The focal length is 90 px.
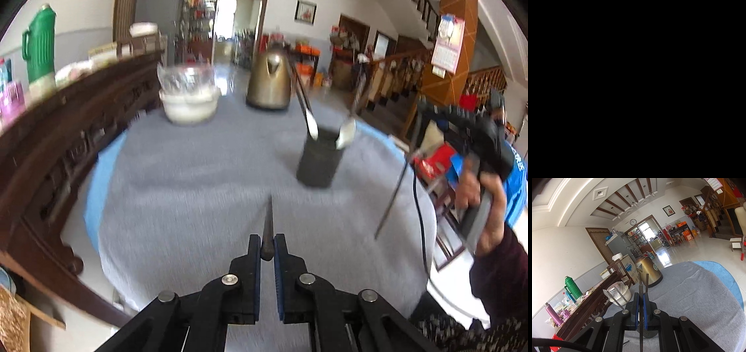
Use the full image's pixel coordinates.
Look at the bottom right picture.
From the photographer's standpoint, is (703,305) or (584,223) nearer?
(703,305)

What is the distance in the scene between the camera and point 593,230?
8.121ft

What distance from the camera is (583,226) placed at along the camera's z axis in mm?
2066

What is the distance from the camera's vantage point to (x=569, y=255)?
1.34m

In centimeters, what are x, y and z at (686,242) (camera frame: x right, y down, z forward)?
(185.7, -91.0, 295.2)

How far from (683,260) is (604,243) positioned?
2461mm

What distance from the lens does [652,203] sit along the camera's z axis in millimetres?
3313

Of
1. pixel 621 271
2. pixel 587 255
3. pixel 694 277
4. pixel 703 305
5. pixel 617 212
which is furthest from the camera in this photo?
pixel 617 212

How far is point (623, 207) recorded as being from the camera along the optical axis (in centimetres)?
284.6

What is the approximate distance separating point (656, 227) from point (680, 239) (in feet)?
4.12

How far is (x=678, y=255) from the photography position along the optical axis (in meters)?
2.34

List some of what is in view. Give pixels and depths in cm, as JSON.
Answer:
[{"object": "holder", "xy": [650, 334], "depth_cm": 20.3}]

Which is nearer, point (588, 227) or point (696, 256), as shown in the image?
point (696, 256)

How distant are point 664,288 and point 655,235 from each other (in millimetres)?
4003

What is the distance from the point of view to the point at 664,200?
3138 millimetres

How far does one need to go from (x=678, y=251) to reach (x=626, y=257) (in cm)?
166.3

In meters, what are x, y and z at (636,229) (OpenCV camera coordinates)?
(-0.122, -1.760, 3.976)

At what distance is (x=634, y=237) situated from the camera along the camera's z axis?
407.8cm
